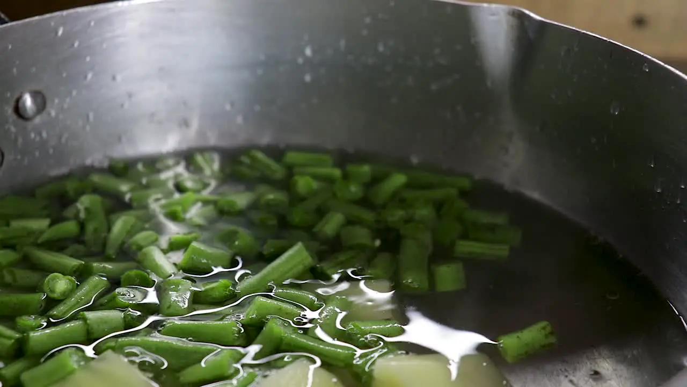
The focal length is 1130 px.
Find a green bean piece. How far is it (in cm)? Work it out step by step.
Position in the image: (163, 350)
Opposite edges: (97, 345), (216, 350)
Size in the image = sqrt((216 - 97)^2 + (350 - 345)^2) = 119 px
True size ≈ 3.6 cm
Distance from the camera = focal length * true size / size in the image = 1130 * 3.6 / 119 = 34.2 cm
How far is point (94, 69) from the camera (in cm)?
43.7
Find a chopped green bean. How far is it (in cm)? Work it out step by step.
Position in the image: (207, 331)
Opposite edges: (161, 328), (245, 335)
Size in the image = sqrt((245 - 161)^2 + (335 - 328)^2) = 84 px
True size ≈ 2.6 cm
Distance from the camera = focal length * true size / size in the image = 1130 * 2.6 / 84 = 35.0 cm
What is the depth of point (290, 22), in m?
0.448
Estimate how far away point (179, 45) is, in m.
0.447
